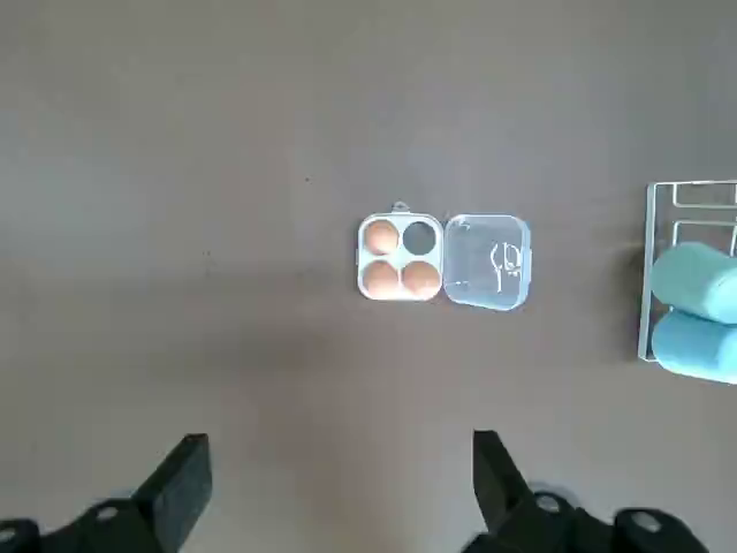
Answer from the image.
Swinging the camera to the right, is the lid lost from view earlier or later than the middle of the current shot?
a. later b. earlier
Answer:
a
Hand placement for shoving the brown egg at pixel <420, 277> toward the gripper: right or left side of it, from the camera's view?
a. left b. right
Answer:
b
